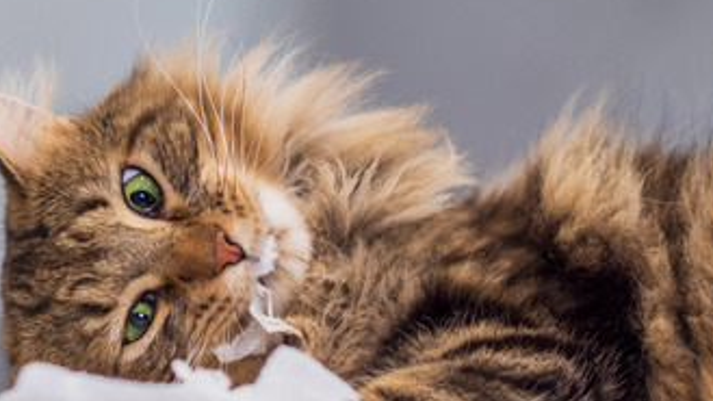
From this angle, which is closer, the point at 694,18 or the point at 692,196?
the point at 692,196

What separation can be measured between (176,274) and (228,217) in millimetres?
60

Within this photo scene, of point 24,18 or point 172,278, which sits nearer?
point 172,278

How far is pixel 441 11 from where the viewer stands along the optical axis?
422cm

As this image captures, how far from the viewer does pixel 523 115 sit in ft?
13.7

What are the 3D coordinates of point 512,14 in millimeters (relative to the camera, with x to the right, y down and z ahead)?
(423, -511, 4172)

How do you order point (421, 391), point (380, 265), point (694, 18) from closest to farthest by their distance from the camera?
point (421, 391)
point (380, 265)
point (694, 18)

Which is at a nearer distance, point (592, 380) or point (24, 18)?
point (592, 380)

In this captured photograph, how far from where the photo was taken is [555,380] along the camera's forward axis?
37.7 inches

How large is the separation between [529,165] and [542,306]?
0.19m

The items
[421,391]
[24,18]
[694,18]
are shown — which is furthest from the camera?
[694,18]

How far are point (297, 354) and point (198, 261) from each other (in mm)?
392

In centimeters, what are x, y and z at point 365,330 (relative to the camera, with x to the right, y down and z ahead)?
(1, 9, 108)

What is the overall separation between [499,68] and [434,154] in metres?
2.98

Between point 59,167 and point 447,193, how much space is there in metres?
0.33

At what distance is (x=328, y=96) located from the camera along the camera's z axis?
1318mm

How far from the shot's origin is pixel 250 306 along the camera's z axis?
1111 mm

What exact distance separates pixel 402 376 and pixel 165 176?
33 cm

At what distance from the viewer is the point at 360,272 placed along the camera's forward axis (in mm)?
1124

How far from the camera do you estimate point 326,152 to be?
1273 millimetres

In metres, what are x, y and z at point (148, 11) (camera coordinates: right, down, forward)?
(-0.43, -0.39, 3.07)

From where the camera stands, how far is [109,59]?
9.63 ft

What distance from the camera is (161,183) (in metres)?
1.22
